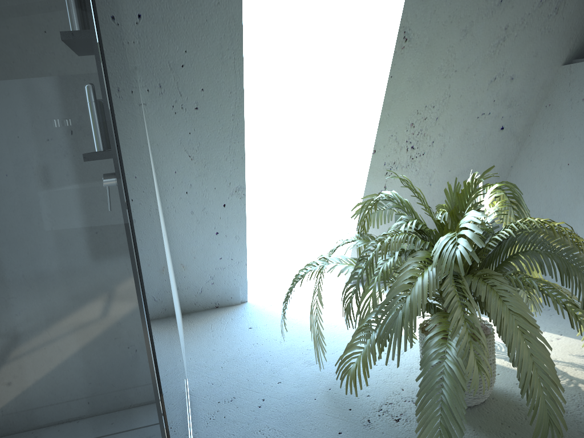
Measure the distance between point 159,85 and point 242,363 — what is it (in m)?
1.32

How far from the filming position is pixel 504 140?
280 cm

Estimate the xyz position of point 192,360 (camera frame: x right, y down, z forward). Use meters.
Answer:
(-0.49, 0.70, 2.51)

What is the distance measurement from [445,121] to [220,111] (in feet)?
3.80

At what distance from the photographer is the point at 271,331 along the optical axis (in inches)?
109

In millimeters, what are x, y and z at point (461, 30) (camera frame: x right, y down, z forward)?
(739, -824, 2211)

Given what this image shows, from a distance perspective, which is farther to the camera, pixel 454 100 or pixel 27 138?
pixel 454 100

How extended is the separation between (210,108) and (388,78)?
0.82 m

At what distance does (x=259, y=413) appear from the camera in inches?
77.9

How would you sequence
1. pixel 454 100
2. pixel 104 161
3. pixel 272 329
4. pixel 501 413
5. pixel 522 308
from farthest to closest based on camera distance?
pixel 272 329, pixel 454 100, pixel 501 413, pixel 522 308, pixel 104 161

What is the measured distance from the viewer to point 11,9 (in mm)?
698

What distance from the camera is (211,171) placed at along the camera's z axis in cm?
242

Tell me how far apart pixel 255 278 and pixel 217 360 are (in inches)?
44.4

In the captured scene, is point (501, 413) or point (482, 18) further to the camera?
point (482, 18)

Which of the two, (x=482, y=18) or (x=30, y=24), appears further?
(x=482, y=18)

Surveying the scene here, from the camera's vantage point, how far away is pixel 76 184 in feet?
2.55

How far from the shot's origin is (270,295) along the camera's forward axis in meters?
3.33

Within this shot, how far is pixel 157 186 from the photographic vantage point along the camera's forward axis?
227cm

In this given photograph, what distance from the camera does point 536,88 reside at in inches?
101

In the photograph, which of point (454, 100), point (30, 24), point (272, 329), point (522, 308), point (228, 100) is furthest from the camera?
point (272, 329)

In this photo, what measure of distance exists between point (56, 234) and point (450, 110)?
2.19m

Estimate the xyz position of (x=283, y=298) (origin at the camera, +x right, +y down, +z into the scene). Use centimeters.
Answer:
(-6, 51, 326)

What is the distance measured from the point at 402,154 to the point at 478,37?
0.67 metres
